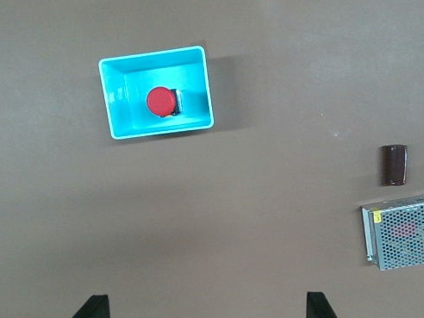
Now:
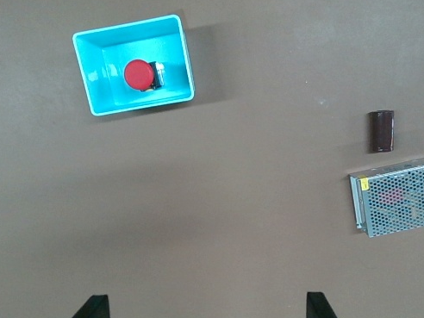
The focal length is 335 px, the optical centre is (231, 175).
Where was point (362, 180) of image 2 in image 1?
[374, 212]
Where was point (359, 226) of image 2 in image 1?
[370, 258]
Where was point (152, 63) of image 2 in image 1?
[173, 90]
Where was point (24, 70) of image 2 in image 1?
[46, 91]
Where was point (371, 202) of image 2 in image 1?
[383, 234]
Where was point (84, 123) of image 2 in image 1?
[101, 145]
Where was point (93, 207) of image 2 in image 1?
[103, 228]
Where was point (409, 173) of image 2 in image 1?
[422, 207]
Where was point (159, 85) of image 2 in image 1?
[179, 112]
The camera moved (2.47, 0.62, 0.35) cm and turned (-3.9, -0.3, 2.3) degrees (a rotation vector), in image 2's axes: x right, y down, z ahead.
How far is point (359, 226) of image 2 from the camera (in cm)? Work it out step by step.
Match in image 1: (370, 258)
Lens distortion: small
Corrected for the turn = (370, 258) rotated by (3.9, 0.3, -2.3) degrees = (373, 229)
Disparity in x = 373 − 359 = 14 px
Pixels from centre = 373 − 231 = 142 px
Depth = (focal length × move right − pixels from centre × move ahead) / disparity = (335 × 2.47 − 142 × 0.35) / 14 = (827.45 − 49.7) / 14 = 777.75 / 14 = 55.6 cm
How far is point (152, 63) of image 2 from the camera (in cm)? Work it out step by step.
Match in image 1: (173, 90)
Lens distortion: small
Corrected for the turn = (173, 90) rotated by (3.9, 0.3, -2.3) degrees = (170, 68)
Disparity in x = 170 − 152 = 18 px
Pixels from centre = 170 − 231 = -61 px
Depth = (focal length × move right − pixels from centre × move ahead) / disparity = (335 × 2.47 − (-61) × 0.35) / 18 = (827.45 − (-21.35)) / 18 = 848.8 / 18 = 47.2 cm
